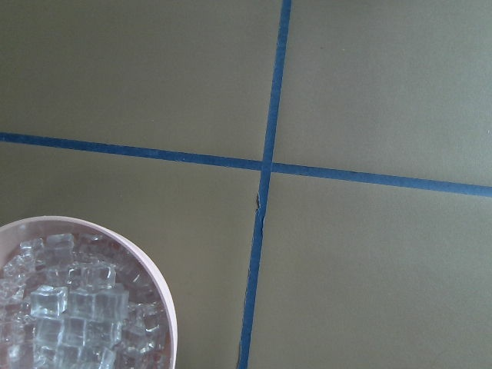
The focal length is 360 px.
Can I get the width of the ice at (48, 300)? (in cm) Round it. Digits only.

3

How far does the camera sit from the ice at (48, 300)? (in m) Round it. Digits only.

0.31

